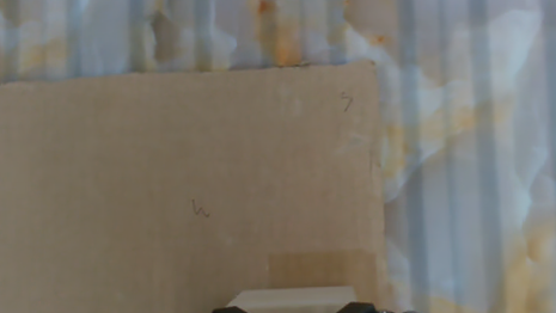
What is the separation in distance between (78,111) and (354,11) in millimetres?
175

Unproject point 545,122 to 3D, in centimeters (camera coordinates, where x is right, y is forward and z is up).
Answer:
(15.1, 30.0, 1.9)

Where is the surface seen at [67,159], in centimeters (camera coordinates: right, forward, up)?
(-12.5, 32.6, -0.2)

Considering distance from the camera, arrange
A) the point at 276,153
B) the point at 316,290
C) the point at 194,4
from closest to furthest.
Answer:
the point at 316,290 < the point at 276,153 < the point at 194,4

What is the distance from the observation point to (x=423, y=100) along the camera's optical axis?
310 mm

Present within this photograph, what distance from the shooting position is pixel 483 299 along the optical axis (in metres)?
0.295

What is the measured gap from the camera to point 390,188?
30.6cm

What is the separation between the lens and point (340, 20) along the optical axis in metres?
0.320

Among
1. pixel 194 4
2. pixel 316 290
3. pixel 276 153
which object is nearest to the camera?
pixel 316 290

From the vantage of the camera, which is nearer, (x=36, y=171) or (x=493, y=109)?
(x=493, y=109)

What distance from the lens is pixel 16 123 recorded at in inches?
13.12

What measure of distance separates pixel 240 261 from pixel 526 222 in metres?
0.162

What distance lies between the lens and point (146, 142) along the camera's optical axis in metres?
0.322

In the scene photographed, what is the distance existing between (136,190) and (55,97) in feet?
0.251

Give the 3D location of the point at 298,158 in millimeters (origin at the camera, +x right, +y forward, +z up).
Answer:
(12, 309, -1)

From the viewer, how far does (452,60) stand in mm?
310

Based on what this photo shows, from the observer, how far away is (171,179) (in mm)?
317

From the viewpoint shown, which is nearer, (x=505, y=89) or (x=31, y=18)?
(x=505, y=89)

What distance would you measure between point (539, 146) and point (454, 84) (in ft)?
0.192

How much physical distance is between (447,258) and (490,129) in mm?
77

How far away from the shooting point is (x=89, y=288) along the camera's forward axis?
0.316 metres

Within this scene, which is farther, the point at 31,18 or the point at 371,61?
the point at 31,18

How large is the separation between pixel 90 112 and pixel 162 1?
0.262ft
